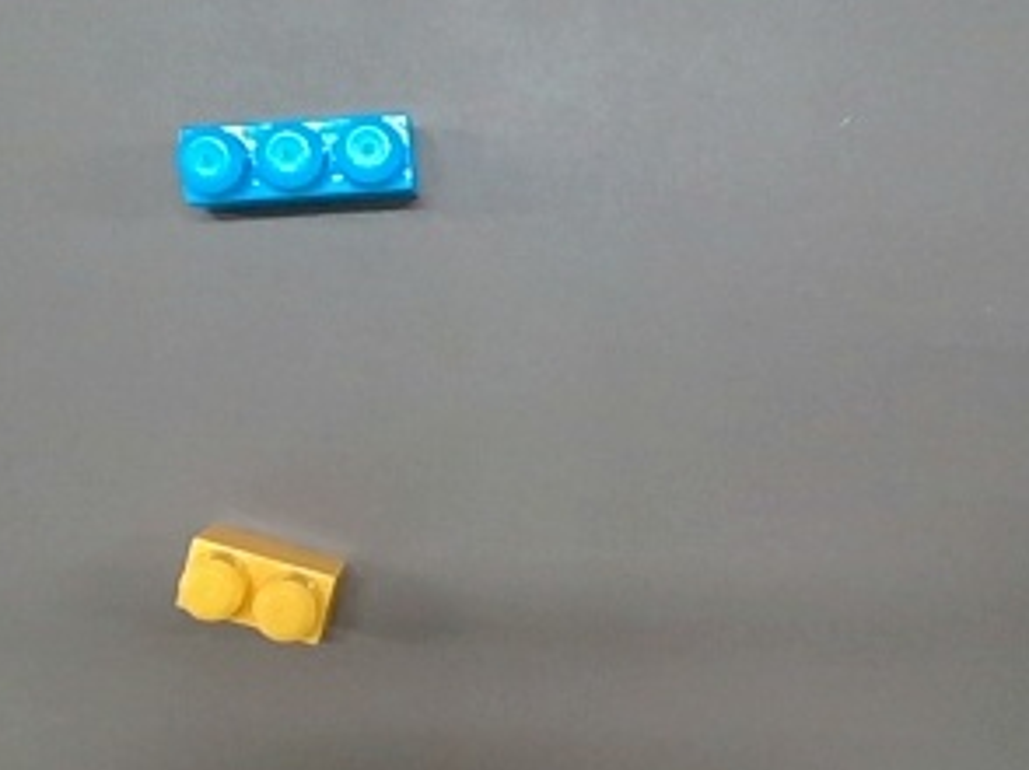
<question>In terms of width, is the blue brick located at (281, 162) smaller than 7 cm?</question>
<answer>Yes.</answer>
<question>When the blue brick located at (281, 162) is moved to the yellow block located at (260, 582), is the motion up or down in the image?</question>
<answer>down</answer>
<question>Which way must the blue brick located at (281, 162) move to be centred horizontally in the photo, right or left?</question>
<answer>right</answer>
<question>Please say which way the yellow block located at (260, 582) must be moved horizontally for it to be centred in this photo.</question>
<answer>right</answer>
